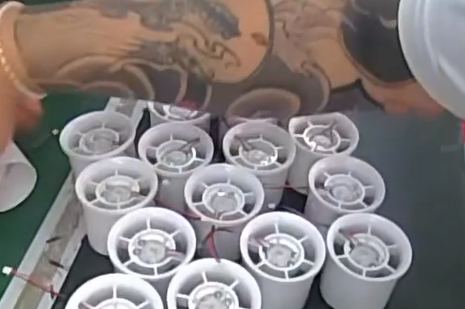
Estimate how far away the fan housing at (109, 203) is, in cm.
43.8
